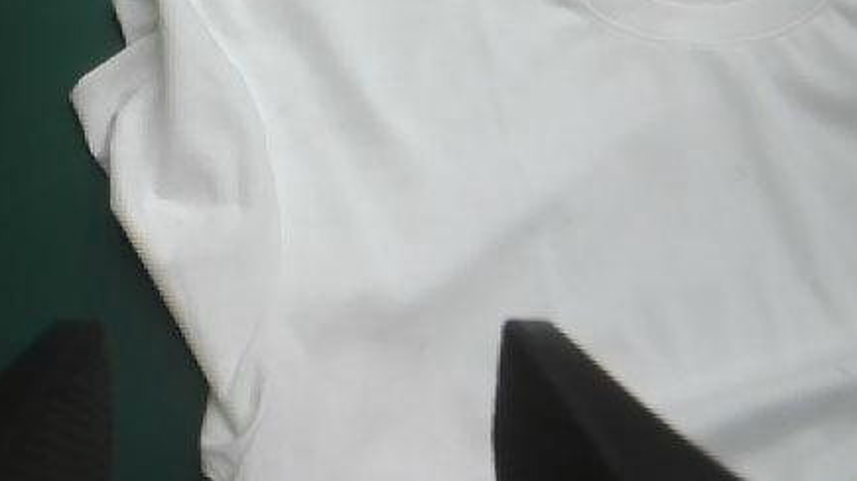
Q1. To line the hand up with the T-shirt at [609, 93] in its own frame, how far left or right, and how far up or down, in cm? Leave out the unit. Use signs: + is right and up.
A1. (14.4, -7.1)

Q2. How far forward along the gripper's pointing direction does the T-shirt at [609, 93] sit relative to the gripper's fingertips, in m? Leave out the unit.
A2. 0.326

